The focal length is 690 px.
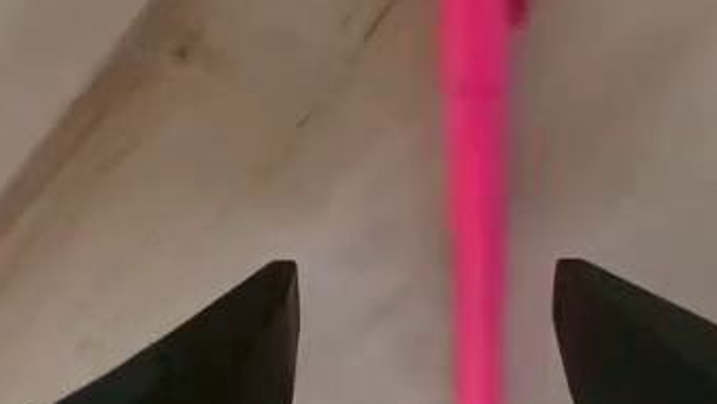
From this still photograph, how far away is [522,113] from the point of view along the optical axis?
12.6cm

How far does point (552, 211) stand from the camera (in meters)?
0.13

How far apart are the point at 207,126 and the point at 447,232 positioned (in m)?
0.05

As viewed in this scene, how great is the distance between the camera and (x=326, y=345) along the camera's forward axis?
145 millimetres

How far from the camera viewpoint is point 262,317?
83 mm

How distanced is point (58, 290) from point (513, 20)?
10.3 centimetres

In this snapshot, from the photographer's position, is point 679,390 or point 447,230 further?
point 447,230

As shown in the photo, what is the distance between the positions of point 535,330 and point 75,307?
0.311ft

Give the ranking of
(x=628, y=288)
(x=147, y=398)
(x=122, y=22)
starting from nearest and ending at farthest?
(x=147, y=398)
(x=628, y=288)
(x=122, y=22)

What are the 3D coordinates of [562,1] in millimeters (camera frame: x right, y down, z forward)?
(36, -35, 119)

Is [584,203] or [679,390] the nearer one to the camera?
[679,390]

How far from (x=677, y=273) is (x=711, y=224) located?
0.039 feet

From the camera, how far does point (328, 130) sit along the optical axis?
5.04 inches

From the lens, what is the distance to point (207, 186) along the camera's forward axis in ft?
0.43

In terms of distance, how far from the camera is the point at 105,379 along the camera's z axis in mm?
68

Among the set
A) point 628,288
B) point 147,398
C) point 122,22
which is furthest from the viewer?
point 122,22

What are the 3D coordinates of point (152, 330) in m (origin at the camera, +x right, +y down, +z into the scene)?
(-0.043, 0.027, 0.144)

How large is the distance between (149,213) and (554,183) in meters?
0.08

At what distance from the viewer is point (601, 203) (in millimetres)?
133

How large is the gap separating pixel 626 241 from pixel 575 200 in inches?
0.55

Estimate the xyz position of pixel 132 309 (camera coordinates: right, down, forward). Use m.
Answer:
(-0.046, 0.022, 0.142)

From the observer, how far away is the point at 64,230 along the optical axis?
0.14 metres

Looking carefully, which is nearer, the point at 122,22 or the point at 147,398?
the point at 147,398
